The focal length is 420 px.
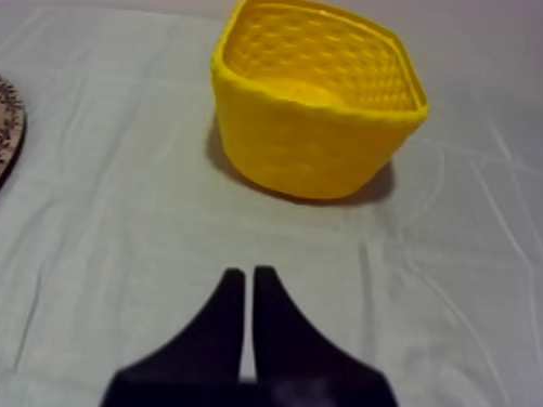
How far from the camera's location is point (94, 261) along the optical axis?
0.939 feet

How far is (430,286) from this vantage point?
1.088ft

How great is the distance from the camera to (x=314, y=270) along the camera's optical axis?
32.2cm

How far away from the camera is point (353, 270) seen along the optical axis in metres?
0.328

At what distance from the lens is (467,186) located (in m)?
0.433

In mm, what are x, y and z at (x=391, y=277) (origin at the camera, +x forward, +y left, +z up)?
(330, -98, -60)

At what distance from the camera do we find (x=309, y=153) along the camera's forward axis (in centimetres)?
32.0

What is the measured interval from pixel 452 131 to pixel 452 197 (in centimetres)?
13.4

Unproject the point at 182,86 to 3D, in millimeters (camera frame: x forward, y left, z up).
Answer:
(450, 99, 131)

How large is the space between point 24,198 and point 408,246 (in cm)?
33.2

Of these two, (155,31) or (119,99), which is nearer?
(119,99)

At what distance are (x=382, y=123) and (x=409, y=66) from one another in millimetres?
127

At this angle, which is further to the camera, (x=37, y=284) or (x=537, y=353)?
(x=537, y=353)

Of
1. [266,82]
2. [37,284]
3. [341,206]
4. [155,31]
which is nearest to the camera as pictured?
[37,284]

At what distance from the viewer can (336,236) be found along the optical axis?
34.9cm

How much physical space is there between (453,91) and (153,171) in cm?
47.0

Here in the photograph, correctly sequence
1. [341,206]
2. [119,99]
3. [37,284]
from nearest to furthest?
[37,284], [341,206], [119,99]

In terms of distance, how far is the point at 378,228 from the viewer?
1.195 ft

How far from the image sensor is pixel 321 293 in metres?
0.308

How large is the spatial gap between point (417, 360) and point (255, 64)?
0.352 m

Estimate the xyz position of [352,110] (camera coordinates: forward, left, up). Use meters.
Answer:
(0.286, -0.057, 0.065)

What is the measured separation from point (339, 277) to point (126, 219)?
17.3 cm
